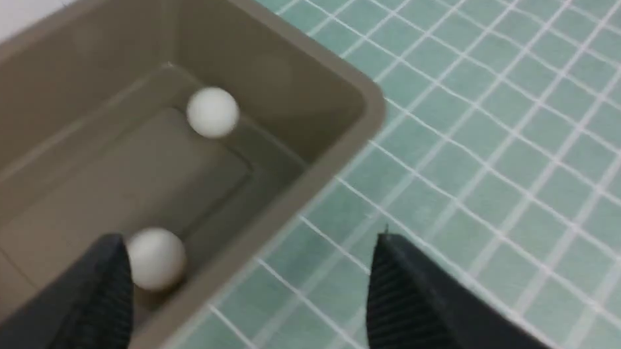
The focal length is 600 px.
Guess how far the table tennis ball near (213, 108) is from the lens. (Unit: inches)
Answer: 17.8 in
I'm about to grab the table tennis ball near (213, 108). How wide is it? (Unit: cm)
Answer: 4.0 cm
